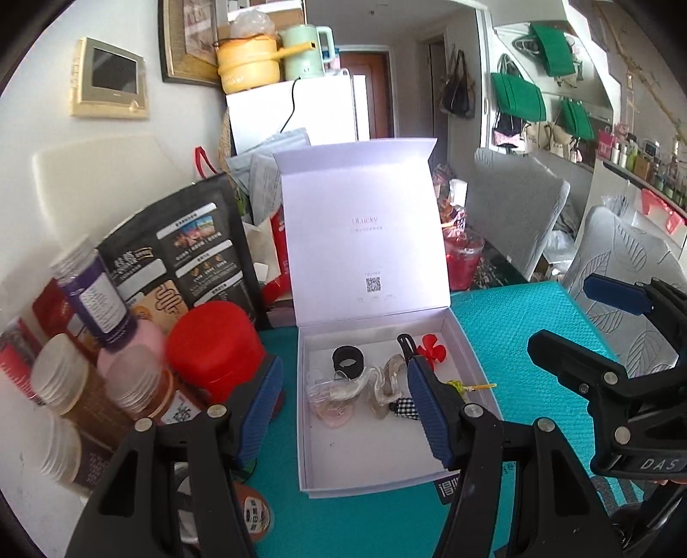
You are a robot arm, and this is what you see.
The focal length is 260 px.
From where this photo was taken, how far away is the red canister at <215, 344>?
22.6 centimeters.

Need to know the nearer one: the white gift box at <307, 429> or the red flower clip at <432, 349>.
The white gift box.

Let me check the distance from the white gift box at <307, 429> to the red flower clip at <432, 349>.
19.3 centimeters.

